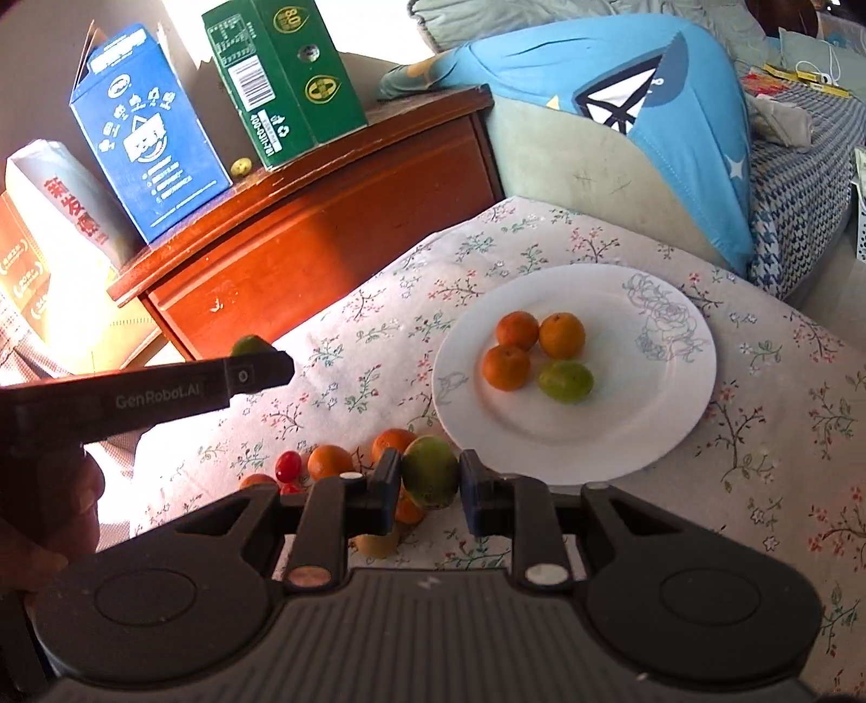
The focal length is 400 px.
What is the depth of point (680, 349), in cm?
23.4
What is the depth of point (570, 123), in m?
0.33
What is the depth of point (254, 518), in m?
0.07
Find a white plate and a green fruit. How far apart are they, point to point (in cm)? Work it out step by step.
White plate: pixel (650, 350), depth ≈ 25.1 cm
Green fruit: pixel (563, 379), depth ≈ 23.8 cm
Offset in the image plane ≈ 7.5 cm
Depth offset = 25.1 − 23.8 = 1.3 cm
Straight-line distance = √(offset in the image plane² + depth offset²) = √(7.5² + 1.3²) = 7.6 cm
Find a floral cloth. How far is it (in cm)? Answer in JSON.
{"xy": [762, 457], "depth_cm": 17.0}
